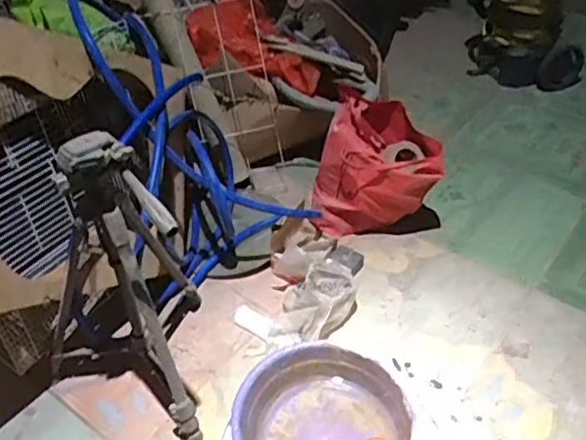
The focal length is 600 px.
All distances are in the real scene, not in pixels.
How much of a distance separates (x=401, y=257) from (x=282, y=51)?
631 millimetres

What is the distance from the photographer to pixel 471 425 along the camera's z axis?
3.470ft

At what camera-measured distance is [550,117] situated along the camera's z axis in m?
1.786

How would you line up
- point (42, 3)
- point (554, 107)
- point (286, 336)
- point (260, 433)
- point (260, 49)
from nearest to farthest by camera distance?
point (260, 433) < point (286, 336) < point (42, 3) < point (260, 49) < point (554, 107)

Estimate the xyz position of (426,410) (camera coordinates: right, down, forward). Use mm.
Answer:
(245, 348, 1091)

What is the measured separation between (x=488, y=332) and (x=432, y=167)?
1.184ft

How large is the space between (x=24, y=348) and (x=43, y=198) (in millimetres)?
278

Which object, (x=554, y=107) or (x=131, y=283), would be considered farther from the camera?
(x=554, y=107)

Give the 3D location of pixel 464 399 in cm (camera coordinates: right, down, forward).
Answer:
(31.3, 32.8, 109.1)

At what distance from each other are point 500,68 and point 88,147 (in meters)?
1.497

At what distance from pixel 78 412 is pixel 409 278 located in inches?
28.62

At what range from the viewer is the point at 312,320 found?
3.750 feet

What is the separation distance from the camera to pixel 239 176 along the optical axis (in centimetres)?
150.1

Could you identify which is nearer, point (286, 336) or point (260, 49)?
point (286, 336)

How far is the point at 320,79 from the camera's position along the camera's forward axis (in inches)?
60.09

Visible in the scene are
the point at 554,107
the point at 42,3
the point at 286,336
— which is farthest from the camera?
the point at 554,107

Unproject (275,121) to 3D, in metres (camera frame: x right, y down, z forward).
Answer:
(-0.044, -0.242, 1.461)

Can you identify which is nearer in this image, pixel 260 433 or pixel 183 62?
pixel 260 433

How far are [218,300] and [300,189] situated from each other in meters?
0.435

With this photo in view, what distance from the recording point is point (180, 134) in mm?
1357

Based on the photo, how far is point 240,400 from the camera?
0.654m

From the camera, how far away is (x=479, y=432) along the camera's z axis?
1.047 m

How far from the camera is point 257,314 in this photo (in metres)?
1.225
